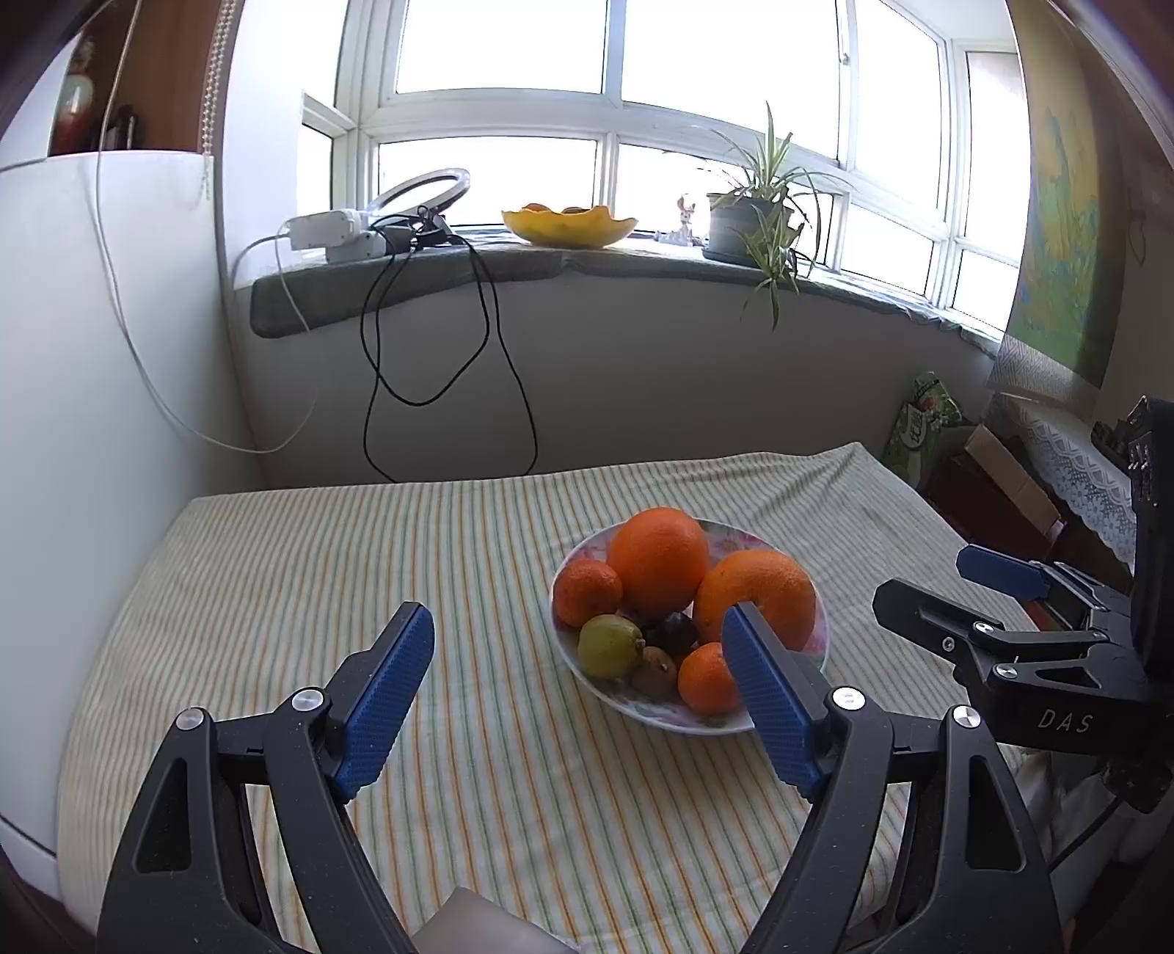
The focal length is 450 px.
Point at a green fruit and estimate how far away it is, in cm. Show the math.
Pixel: (609, 641)
Opposite edges: (577, 646), (643, 646)
Size in pixels = 643 - 577 = 66 px
Real size ≈ 3.3 cm
Depth = focal length · real size / size in pixels = 450 · 3.3 / 66 = 22.5 cm
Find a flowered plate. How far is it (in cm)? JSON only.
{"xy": [674, 717], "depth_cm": 20.3}
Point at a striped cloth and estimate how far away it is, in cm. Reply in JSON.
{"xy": [617, 833], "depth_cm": 17.1}
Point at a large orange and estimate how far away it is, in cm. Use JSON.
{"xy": [764, 577], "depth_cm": 22.8}
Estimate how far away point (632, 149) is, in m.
1.058
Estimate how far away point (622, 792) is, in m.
0.190
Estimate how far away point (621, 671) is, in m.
0.213
